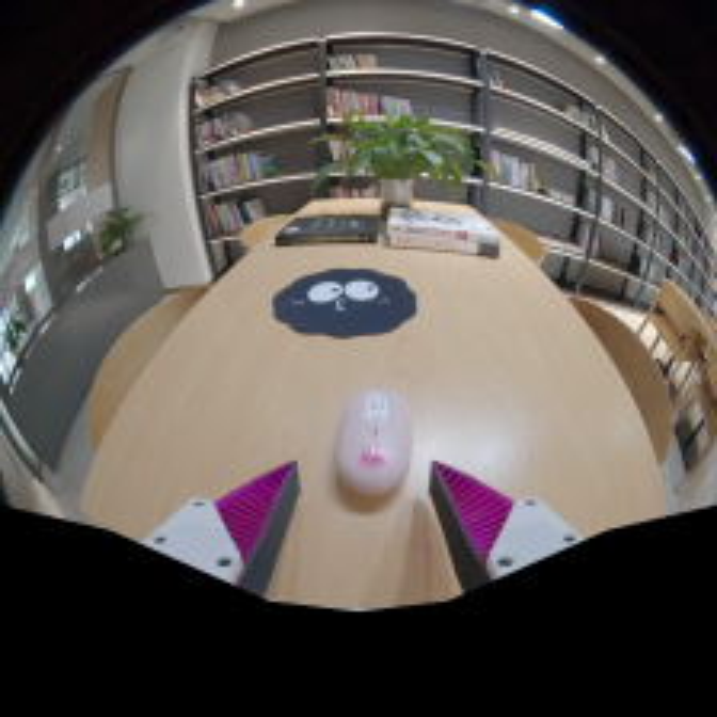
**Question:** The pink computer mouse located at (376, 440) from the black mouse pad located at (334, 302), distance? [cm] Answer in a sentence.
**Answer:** I'd say 25.5 centimetres.

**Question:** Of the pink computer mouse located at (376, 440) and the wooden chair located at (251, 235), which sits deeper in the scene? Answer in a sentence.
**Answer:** The wooden chair sits farther back.

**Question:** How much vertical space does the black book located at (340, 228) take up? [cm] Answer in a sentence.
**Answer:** Its top is 3.0 centimetres up.

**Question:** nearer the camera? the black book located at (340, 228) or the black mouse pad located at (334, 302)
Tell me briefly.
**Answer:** The black mouse pad, I think.

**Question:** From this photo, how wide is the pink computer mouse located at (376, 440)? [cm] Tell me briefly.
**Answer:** Something like 5.6 centimetres.

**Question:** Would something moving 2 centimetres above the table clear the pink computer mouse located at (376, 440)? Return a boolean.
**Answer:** false

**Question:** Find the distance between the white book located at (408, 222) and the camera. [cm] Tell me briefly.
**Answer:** Close to 57.9 centimetres.

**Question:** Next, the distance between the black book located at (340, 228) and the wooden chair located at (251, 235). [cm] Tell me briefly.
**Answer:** roughly 44.6 centimetres

